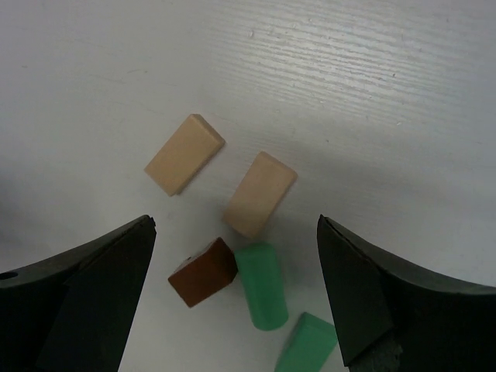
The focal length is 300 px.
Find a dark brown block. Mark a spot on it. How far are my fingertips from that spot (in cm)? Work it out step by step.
Where the fingertips would meet: pixel (235, 224), depth ≈ 14.9 cm
Dark brown block: pixel (211, 270), depth ≈ 22.3 cm
Forward = object depth − fingertip depth = 22.3 − 14.9 = 7.4 cm
Right of the fingertips ≈ -2.1 cm
Down from the fingertips ≈ 4.2 cm
Distance = √(forward² + right² + down²) = √(7.4² + (-2.1)² + 4.2²) = 8.8 cm
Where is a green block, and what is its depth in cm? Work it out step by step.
Position in the image: (259, 269)
Edges: (252, 244), (275, 328)
Size in pixels = √((275 − 252)² + (328 − 244)²) = 87 px
Real size ≈ 6.5 cm
Distance = focal length × real size ÷ size in pixels = 300 × 6.5 ÷ 87 = 22.4 cm
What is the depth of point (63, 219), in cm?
27.8
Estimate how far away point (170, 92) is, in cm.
22.8
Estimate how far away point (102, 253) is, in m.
0.10
